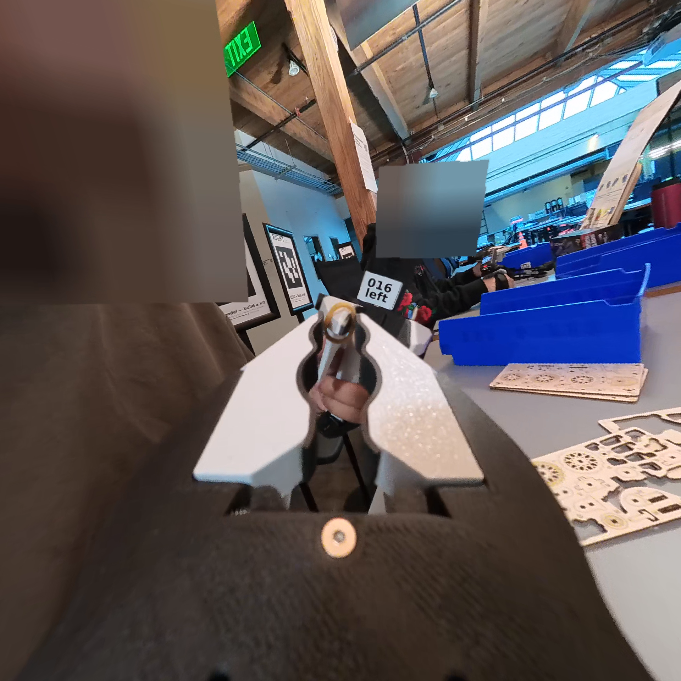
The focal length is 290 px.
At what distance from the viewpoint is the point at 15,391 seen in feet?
0.477

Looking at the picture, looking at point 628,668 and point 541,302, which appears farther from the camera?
point 541,302

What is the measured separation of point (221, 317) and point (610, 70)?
24.283 feet

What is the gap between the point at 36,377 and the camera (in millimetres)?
155

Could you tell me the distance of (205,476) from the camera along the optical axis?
6.4 centimetres

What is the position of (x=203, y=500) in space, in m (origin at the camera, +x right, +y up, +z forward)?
(-0.028, -0.033, 0.059)

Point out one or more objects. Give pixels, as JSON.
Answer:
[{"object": "ring", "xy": [329, 333]}]

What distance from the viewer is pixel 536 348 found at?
467 mm

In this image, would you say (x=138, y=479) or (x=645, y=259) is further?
(x=645, y=259)

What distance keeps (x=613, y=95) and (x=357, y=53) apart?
178.94 inches

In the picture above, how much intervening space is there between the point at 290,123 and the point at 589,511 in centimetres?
499.2

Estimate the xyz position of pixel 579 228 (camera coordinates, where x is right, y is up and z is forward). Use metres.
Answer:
(0.976, 0.459, 1.169)

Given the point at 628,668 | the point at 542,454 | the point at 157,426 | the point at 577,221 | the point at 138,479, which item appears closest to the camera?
the point at 628,668

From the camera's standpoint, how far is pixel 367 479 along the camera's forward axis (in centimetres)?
62.9

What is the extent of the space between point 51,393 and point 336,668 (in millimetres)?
199

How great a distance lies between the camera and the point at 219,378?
0.276m

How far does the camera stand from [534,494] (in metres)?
0.061

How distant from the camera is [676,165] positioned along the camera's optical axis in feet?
13.637
